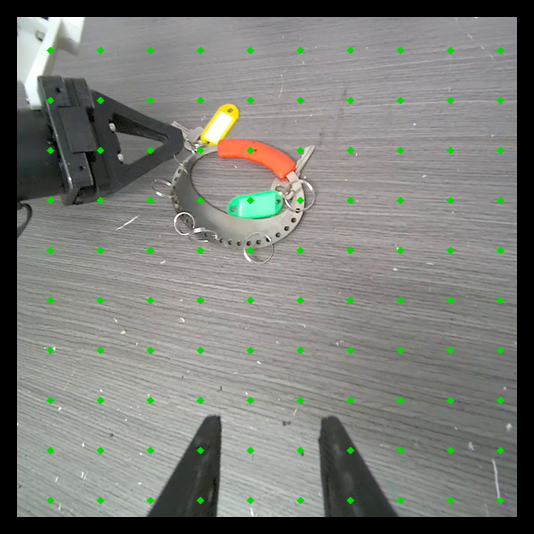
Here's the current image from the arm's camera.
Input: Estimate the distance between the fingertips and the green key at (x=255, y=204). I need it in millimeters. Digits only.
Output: 188
